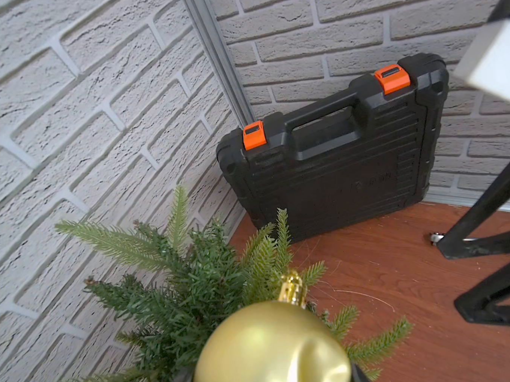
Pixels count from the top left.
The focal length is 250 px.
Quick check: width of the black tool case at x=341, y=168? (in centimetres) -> 37.3
